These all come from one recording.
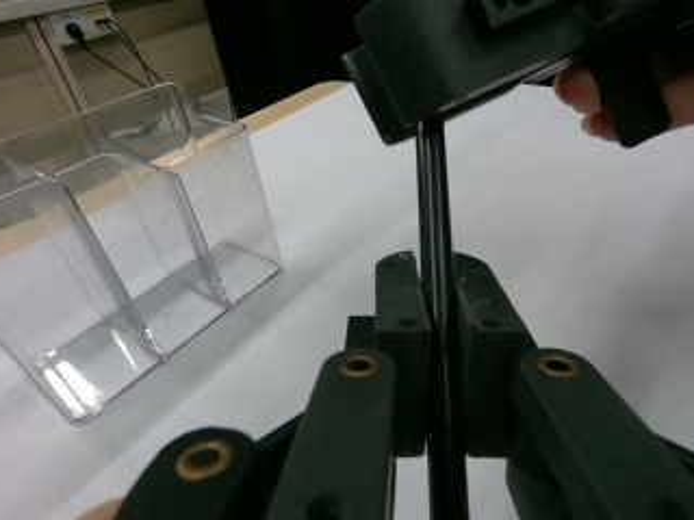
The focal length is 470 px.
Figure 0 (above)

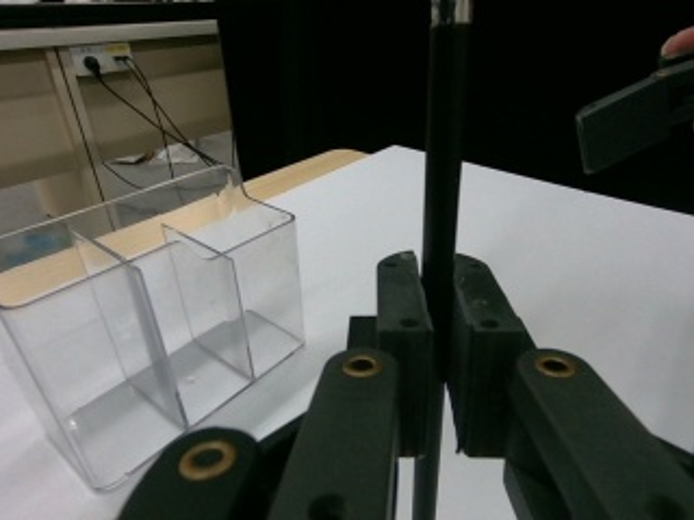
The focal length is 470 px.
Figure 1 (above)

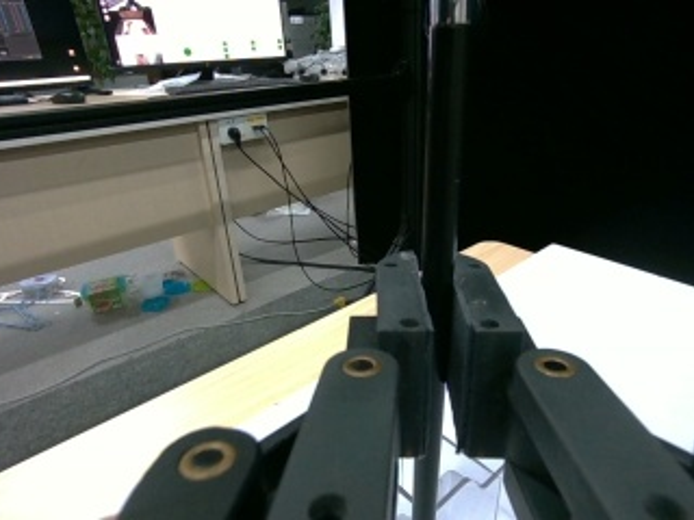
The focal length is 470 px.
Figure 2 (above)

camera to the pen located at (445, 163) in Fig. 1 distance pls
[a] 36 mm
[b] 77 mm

b

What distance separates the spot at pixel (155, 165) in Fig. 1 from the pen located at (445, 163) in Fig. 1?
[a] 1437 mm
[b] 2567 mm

b

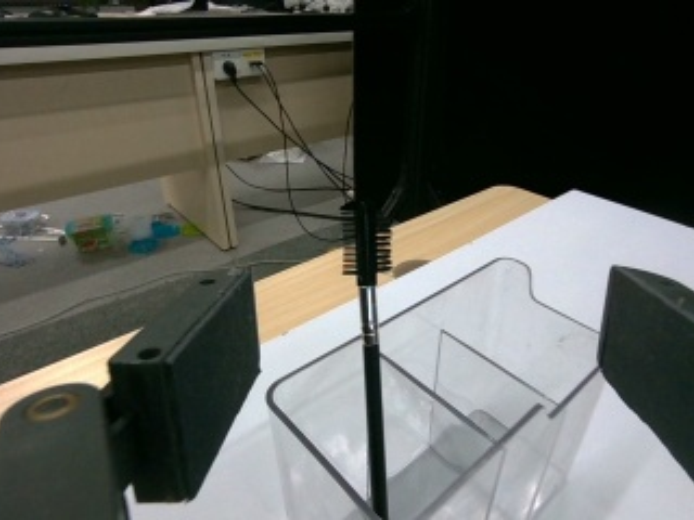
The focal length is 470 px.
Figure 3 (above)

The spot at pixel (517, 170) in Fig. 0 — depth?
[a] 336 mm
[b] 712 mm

a

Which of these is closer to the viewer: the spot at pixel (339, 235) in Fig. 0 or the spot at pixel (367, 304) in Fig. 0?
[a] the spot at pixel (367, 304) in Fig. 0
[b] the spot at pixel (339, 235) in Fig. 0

a

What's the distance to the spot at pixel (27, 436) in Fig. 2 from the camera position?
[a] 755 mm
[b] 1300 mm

b

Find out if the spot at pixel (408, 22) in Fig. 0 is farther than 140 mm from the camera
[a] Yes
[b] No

b

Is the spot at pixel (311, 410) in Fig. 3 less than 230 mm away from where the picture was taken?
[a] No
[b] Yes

b

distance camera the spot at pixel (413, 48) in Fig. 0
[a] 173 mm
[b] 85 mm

b

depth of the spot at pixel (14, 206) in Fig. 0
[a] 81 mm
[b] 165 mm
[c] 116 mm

b

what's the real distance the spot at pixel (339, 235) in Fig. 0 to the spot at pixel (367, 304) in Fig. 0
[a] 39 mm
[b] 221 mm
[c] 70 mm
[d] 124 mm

c

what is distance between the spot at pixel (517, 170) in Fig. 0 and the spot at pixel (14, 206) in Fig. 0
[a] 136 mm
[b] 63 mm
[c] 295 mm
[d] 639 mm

c

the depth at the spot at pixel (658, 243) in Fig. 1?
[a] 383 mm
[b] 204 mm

a

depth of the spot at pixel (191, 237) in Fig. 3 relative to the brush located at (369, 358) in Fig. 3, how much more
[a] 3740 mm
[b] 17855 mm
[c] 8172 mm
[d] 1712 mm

d

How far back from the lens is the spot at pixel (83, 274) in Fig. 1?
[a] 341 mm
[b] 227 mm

b

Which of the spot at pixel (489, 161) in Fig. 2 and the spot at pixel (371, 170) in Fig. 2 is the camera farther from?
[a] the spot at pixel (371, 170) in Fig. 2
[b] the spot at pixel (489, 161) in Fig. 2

a

